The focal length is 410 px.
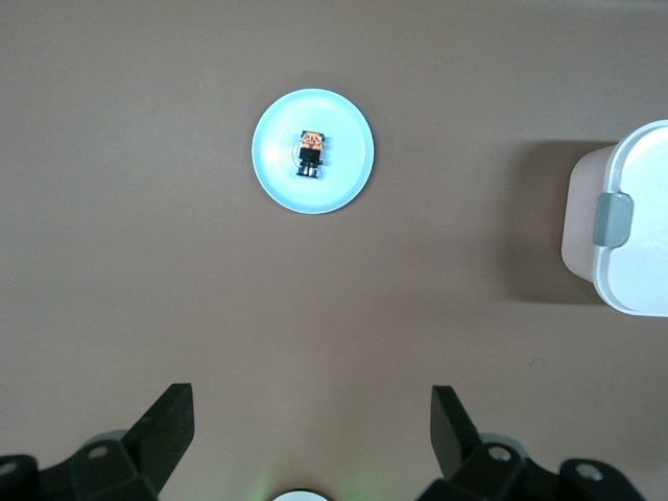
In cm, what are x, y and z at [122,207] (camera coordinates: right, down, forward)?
(-34.9, -7.8, 65.4)

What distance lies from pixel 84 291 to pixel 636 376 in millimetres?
947

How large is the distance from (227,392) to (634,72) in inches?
32.56

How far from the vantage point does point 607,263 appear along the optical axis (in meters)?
0.497

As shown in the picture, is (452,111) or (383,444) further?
(383,444)

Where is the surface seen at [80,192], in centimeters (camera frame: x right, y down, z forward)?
(-41.6, -10.1, 65.1)

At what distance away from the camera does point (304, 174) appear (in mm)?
616

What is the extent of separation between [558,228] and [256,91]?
0.524 m

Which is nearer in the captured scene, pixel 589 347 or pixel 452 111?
pixel 452 111

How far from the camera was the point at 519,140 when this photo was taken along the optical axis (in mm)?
624

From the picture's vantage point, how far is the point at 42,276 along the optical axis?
67.5 centimetres

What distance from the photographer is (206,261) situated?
2.184 feet

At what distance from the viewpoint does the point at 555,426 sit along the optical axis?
2.297 feet

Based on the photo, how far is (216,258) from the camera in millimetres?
664

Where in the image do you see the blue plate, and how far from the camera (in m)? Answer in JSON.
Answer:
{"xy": [351, 171], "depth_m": 0.630}

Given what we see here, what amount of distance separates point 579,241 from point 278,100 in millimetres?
483

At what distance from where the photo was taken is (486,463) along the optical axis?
0.329 feet

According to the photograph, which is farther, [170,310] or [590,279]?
[170,310]
